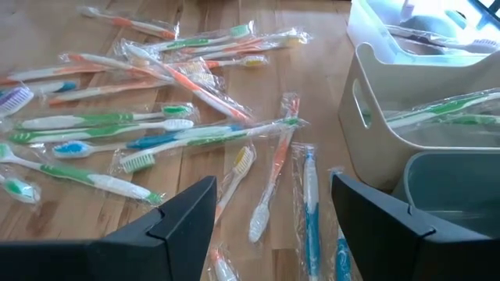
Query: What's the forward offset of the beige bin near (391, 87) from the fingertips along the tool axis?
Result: 0.214 meters
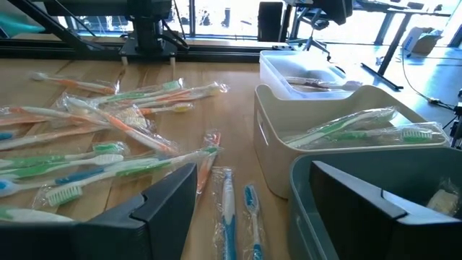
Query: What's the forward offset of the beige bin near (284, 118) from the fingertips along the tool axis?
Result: 0.240 meters
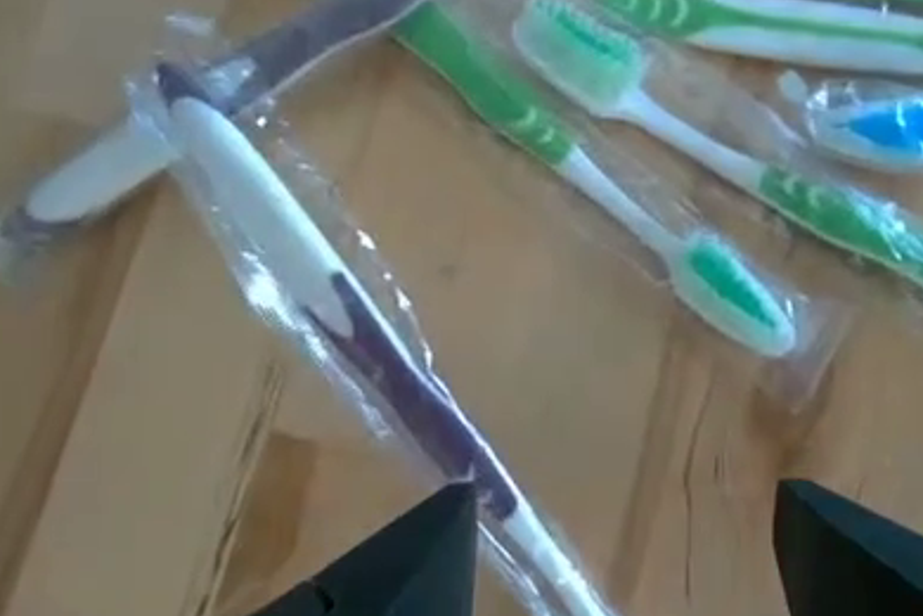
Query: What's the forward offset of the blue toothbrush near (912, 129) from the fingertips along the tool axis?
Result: 0.076 meters
